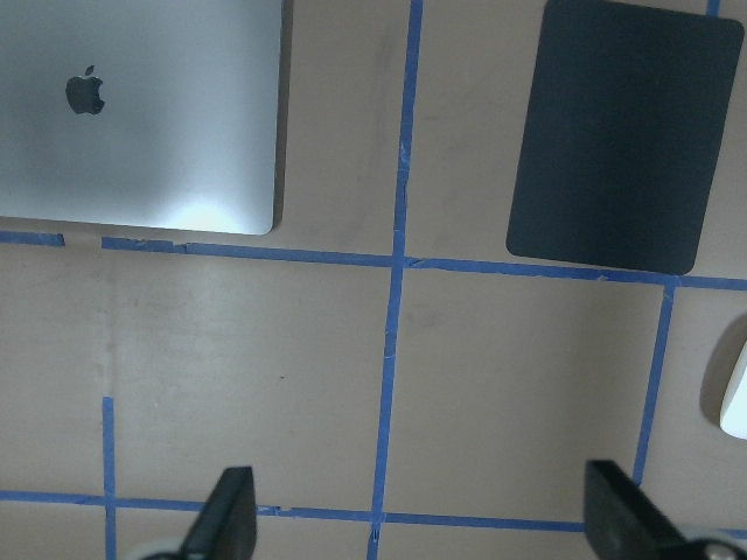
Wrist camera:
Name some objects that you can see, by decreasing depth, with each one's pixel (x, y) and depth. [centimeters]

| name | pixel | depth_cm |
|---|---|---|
| black mouse pad | [625, 123] | 44.4 |
| silver laptop | [151, 113] | 43.1 |

